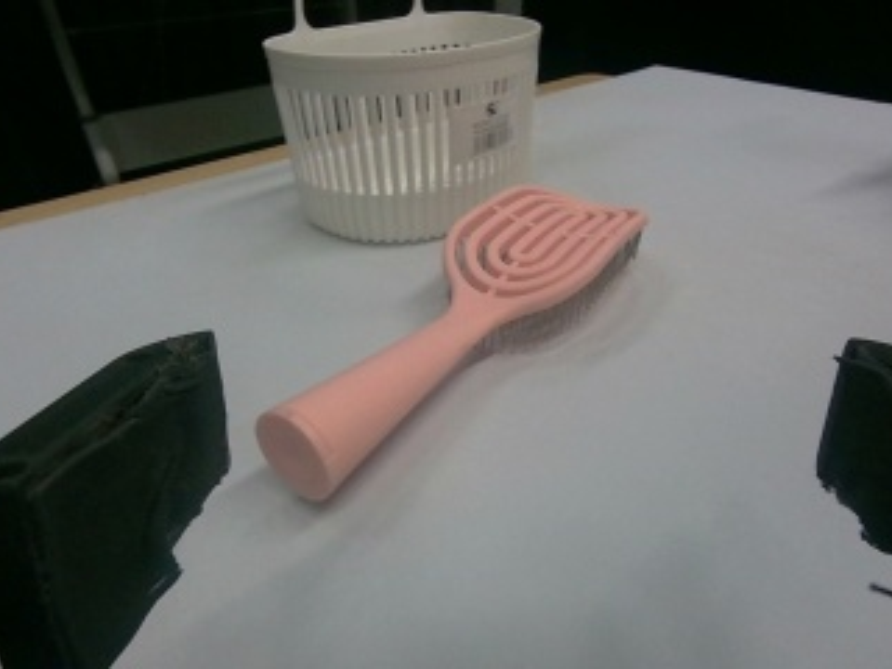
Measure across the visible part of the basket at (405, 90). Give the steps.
True size ~ 14.0 cm
Opposite edges: (282, 121), (531, 121)
Size in the image = 531 - 282 = 249 px
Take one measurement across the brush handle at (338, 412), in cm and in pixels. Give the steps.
True size ~ 7.2 cm
Opposite edges: (278, 473), (423, 327)
Size in the image = sqrt((423 - 278)**2 + (473 - 327)**2) = 206 px
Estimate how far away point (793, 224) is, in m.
0.360
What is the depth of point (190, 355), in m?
0.080
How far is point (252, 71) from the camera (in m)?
1.724
